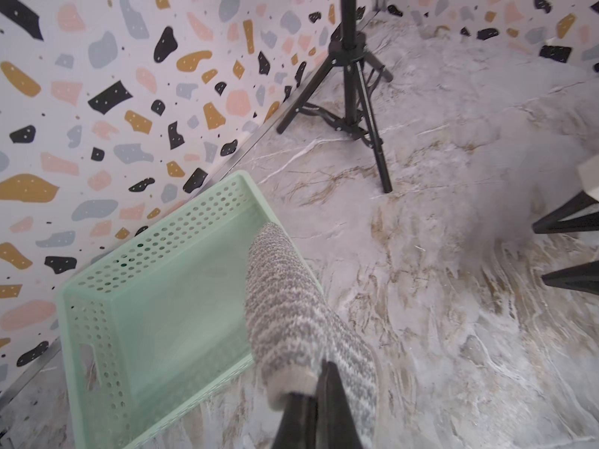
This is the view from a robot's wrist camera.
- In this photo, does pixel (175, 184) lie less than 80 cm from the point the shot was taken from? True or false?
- True
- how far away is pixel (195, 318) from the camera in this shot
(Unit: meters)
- 0.420 m
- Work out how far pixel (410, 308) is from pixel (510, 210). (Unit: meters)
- 0.228 m
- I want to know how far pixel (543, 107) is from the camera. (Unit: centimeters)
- 44.6 cm
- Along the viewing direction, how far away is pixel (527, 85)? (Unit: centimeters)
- 47.4 cm
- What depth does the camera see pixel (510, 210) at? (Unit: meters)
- 0.385 m
